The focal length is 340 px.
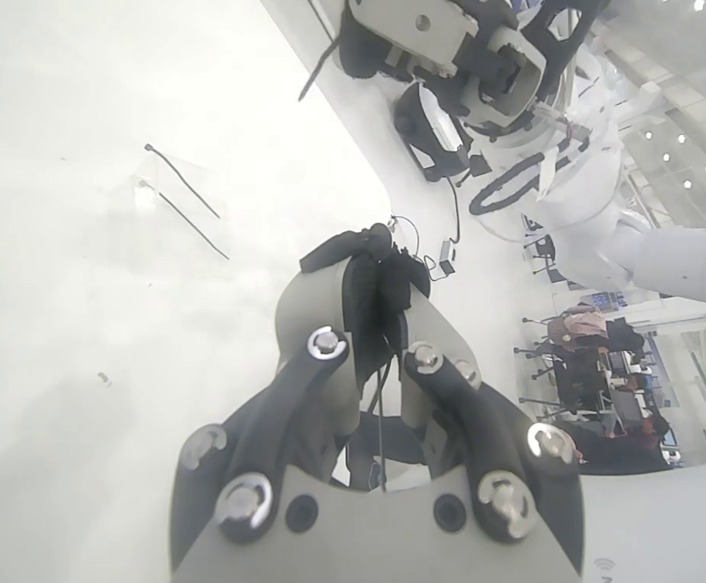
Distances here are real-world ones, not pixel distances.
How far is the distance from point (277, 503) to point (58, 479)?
26.7 centimetres

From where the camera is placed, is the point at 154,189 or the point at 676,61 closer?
the point at 154,189

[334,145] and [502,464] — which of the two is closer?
[502,464]

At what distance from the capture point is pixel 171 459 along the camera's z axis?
299 mm

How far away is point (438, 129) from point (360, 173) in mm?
1858

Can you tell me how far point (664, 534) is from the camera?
0.746 ft

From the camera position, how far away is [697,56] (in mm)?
3988

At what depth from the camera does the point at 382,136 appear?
7.029 feet

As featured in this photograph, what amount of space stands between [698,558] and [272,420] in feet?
1.000

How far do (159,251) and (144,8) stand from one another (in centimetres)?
26.6

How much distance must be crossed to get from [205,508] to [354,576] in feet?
0.098

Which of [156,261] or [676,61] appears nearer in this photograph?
[156,261]

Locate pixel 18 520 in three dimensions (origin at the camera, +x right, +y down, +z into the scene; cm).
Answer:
(-19.3, 13.2, 23.2)

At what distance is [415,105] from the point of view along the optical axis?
7.158 feet

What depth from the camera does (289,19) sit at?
1.623 meters

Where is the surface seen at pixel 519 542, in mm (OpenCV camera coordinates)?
(27, 39, 55)

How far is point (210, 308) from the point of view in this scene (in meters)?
0.349

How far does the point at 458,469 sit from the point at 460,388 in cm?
1.9

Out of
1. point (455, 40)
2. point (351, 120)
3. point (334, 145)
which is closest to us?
point (455, 40)

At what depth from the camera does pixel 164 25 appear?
375mm

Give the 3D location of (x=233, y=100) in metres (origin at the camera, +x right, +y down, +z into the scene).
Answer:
(-0.146, -0.240, 0.427)

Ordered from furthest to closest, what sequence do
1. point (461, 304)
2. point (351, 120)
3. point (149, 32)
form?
point (461, 304) > point (351, 120) > point (149, 32)

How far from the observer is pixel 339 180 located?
0.559m
